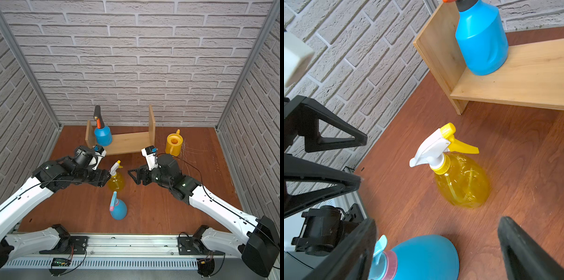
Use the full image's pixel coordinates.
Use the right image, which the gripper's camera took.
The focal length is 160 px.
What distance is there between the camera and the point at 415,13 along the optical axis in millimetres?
649

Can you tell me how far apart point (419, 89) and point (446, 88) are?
0.295 metres

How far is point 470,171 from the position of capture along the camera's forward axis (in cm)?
26.6

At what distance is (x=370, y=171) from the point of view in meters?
0.587

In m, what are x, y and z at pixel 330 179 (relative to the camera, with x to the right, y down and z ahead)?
(-0.081, 0.032, 0.148)

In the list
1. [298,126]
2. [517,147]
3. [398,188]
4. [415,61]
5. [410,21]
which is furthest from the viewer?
[415,61]

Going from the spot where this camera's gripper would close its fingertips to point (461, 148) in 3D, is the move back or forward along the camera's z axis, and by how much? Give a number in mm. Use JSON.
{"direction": "forward", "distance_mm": 116}

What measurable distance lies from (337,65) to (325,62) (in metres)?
0.034

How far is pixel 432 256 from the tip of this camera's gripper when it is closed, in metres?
0.184

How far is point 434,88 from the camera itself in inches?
23.46

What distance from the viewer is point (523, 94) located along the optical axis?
27.6 cm

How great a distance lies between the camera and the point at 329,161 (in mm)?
672

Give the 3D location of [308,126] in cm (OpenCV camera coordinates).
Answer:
(-13.4, -1.5, 19.8)

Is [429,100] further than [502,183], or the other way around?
[429,100]

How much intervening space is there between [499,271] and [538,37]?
54.1 centimetres

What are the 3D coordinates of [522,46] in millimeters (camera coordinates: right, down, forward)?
(222, -197, 331)

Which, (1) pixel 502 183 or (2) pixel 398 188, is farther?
(2) pixel 398 188

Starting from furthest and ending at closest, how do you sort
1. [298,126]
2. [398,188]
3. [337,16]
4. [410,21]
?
[410,21] > [337,16] > [398,188] > [298,126]

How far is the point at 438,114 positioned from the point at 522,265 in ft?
1.507

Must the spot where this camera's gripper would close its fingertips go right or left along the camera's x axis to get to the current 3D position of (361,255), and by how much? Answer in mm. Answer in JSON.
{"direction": "left", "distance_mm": 42}

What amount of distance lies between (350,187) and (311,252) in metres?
0.294

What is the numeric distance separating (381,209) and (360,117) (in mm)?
365

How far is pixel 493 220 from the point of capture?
28.0 cm

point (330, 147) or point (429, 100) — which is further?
point (429, 100)

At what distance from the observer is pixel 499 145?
34.1cm

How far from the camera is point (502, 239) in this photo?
3.57 inches

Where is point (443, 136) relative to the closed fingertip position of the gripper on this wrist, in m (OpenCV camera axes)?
(0.014, -0.053, 0.094)
